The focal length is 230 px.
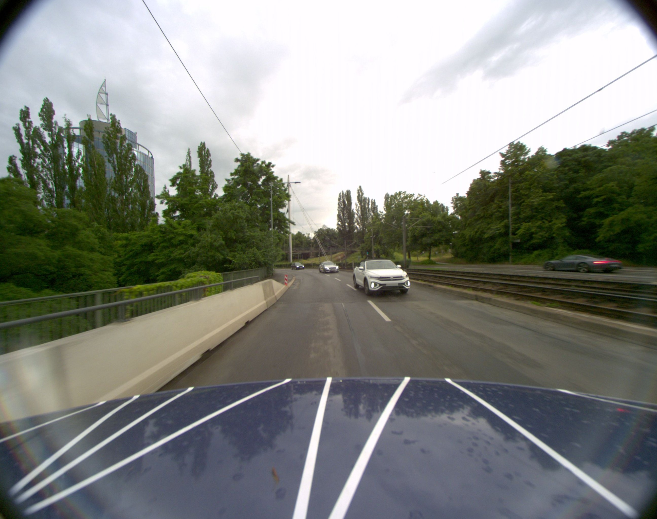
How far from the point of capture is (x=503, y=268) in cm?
2481

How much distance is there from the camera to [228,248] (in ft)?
74.5

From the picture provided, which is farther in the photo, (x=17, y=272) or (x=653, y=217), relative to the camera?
(x=653, y=217)

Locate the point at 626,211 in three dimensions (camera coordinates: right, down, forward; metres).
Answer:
(23.12, -3.91, 17.99)

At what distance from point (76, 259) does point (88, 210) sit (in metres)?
35.3

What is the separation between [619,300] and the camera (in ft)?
23.2

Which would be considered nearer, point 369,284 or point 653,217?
point 369,284

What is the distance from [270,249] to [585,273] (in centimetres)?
2431

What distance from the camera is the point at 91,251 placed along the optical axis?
596 inches

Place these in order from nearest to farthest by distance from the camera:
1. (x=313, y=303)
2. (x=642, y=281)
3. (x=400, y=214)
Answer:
(x=313, y=303) < (x=642, y=281) < (x=400, y=214)

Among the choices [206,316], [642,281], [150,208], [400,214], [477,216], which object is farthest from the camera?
[150,208]

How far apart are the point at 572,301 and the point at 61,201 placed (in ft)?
198

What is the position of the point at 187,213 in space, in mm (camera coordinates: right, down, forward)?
(-18295, -6264, 29612)

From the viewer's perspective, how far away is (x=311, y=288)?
14.4 meters

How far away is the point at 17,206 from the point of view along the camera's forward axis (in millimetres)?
10771

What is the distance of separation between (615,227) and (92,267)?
37688mm

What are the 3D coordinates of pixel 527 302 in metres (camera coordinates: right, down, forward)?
(6.54, 1.34, 7.64)

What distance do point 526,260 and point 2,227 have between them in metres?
42.3

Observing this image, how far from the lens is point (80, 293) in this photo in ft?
86.8

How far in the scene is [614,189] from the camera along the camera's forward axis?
21.1m

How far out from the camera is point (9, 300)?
31.0ft

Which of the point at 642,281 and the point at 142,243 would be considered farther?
the point at 142,243

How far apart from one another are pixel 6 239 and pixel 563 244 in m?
42.5
